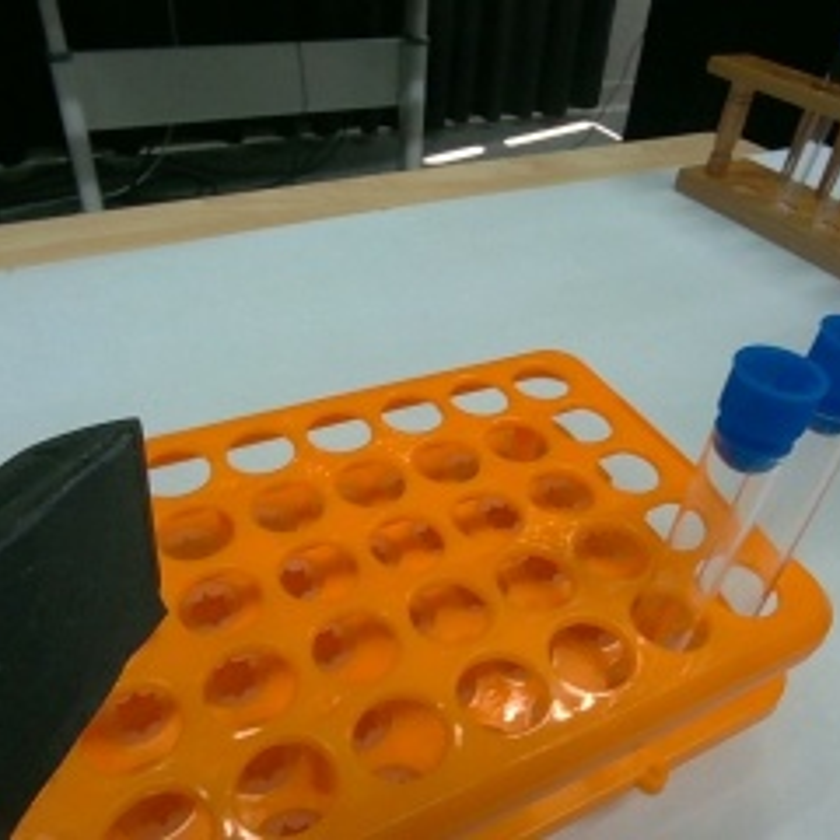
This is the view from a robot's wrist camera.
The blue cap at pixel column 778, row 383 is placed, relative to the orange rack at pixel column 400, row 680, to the right in this shot.
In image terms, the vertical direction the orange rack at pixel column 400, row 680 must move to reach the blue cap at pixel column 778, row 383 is up.
